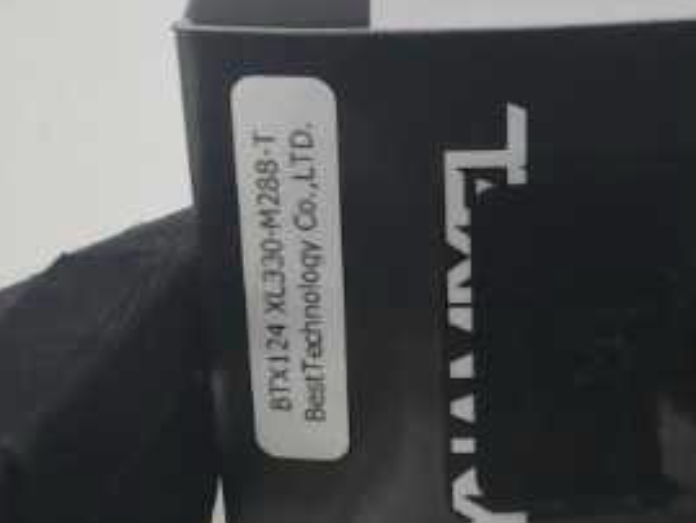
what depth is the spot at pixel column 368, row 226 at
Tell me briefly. The spot at pixel column 368, row 226 appears at a camera distance of 12.7 cm.
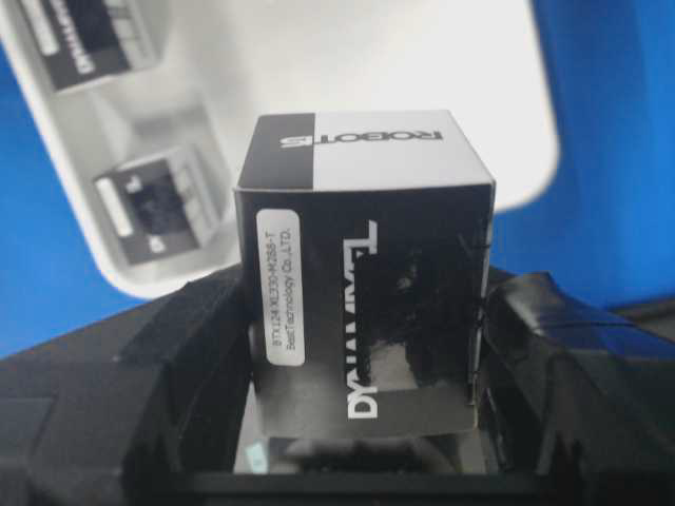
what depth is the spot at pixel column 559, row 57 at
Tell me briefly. The spot at pixel column 559, row 57 appears at a camera distance of 41.6 cm.
